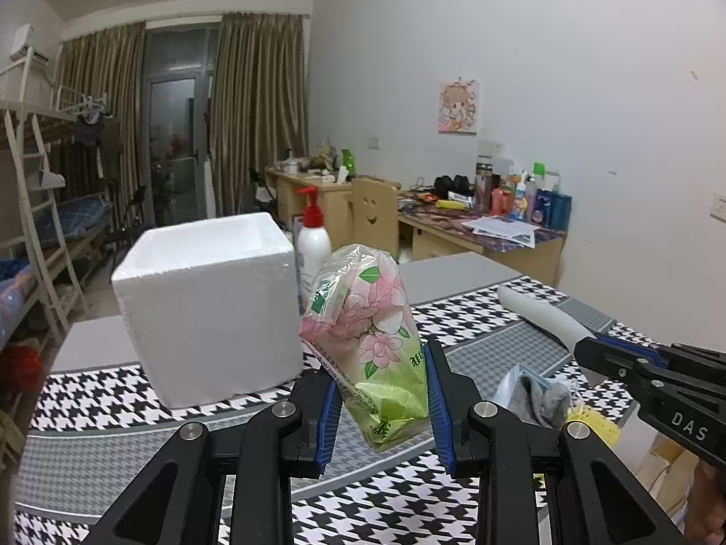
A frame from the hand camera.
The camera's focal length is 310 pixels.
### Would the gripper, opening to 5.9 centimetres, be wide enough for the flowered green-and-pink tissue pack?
yes

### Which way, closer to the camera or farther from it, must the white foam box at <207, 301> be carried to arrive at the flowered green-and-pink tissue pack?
closer

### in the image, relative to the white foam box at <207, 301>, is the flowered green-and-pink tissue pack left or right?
right

